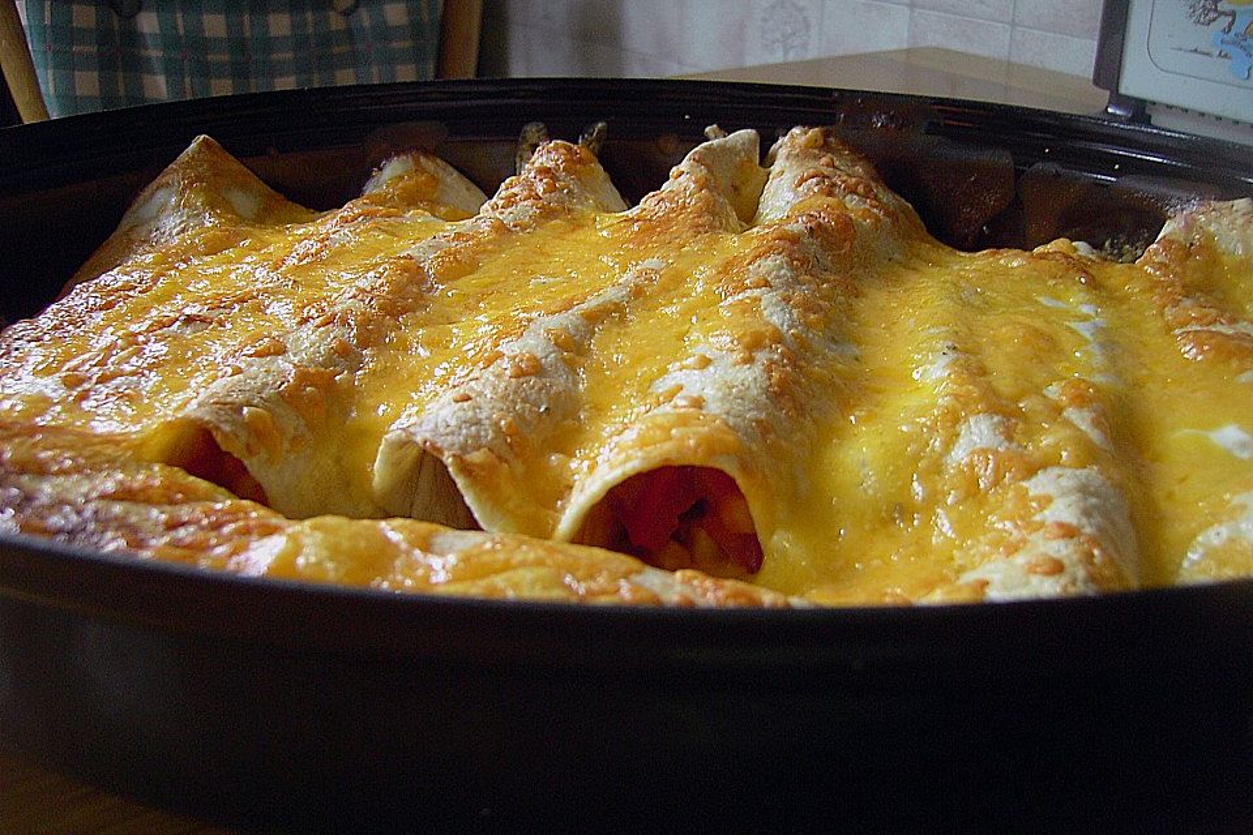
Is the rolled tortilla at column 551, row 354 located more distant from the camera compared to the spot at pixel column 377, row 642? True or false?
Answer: true
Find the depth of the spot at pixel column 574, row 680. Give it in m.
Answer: It's 0.351 m away.
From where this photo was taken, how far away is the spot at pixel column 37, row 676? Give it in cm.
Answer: Somewhere near 39.0 cm.
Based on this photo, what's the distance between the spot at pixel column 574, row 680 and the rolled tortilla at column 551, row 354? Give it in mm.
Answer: It's about 168 mm.
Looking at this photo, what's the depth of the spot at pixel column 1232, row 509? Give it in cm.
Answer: It's roughly 45.5 cm from the lens.
